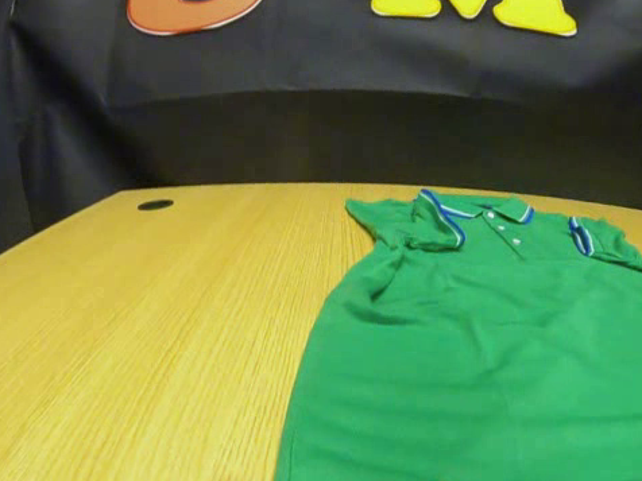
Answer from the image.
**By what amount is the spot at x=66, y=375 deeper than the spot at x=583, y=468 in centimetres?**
7.8 centimeters

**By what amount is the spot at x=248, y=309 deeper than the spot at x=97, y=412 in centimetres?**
10.6 centimeters

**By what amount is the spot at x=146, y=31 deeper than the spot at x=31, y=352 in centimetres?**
40.5 centimeters

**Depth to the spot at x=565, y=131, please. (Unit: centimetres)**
61.3 centimeters

